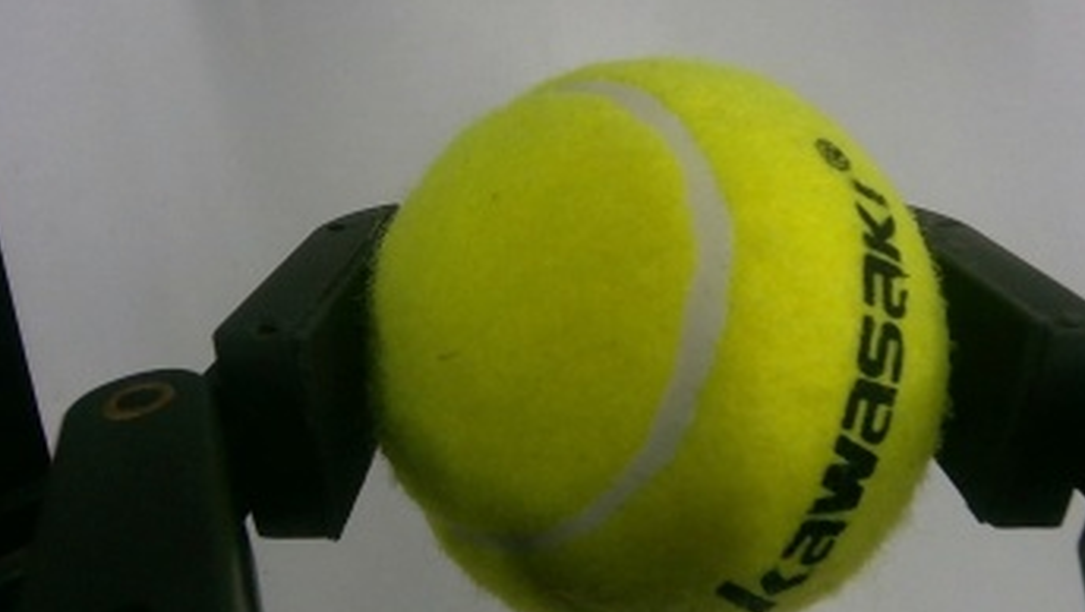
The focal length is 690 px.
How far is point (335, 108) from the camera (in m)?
0.221
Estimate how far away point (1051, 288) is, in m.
0.078
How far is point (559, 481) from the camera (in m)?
0.066
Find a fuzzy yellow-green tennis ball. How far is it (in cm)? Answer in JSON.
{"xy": [657, 310], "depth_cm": 6.4}
